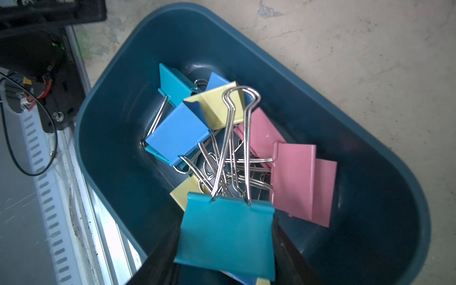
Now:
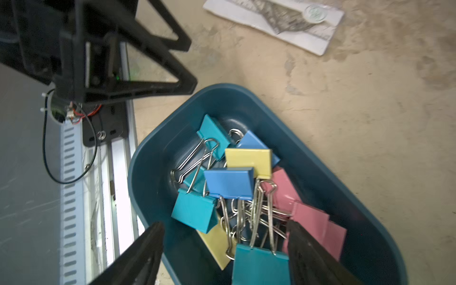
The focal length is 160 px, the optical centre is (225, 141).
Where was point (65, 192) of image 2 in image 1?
[39, 184]
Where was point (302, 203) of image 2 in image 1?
[285, 143]
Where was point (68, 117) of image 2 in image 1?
[22, 105]
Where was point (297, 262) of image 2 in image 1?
on the gripper
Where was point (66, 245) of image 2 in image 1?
[52, 235]
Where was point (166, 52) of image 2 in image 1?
moved
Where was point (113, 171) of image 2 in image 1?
hidden
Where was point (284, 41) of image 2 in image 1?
out of view
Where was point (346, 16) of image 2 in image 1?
out of view
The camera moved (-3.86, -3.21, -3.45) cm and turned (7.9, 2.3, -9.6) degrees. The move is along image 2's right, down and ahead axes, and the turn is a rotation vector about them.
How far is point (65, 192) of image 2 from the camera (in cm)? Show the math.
Same point in image 1: (39, 184)
Lens distortion: small
With the camera's turn undone = (39, 184) rotated by (-7.9, -2.3, 9.6) degrees = (9, 176)
Shift in x = 9 − 65 = -56 px
Pixels from centre = 9 − 225 = -216 px
Depth = (focal length × move right − pixels from centre × move ahead) / shift = (160 × (-3.86) − (-216) × (-3.45)) / (-56) = (-617.6 − 745.2) / (-56) = -1362.8 / (-56) = 24.3 cm
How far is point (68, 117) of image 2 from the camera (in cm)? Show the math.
Same point in image 1: (22, 105)
Lens distortion: small
With the camera's turn undone = (22, 105) rotated by (-7.9, -2.3, 9.6) degrees = (20, 92)
Shift in x = 20 − 68 = -48 px
Pixels from centre = 20 − 225 = -205 px
Depth = (focal length × move right − pixels from centre × move ahead) / shift = (160 × (-3.86) − (-205) × (-3.45)) / (-48) = (-617.6 − 707.25) / (-48) = -1324.85 / (-48) = 27.6 cm
